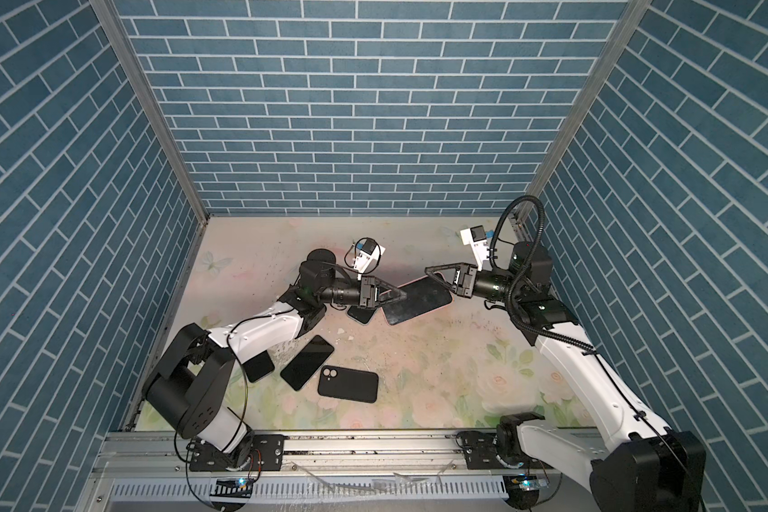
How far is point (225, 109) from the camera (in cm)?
95.8
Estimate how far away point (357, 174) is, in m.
1.128
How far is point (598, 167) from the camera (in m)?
0.896
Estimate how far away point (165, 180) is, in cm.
104.1
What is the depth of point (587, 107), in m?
0.929
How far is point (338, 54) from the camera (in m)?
0.838
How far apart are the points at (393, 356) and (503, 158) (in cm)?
72.3
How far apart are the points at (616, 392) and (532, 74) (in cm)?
79.7
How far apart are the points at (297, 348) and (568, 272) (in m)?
0.844
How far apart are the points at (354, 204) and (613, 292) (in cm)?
80.3
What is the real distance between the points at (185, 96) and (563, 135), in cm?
110.2
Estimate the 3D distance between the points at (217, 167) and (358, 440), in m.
0.915
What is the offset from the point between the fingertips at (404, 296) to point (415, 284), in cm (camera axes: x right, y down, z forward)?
2.6, -2.3, 0.7
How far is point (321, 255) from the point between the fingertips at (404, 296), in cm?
20.4
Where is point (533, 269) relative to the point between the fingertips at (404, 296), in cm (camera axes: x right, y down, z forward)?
19.9, -6.7, -14.0
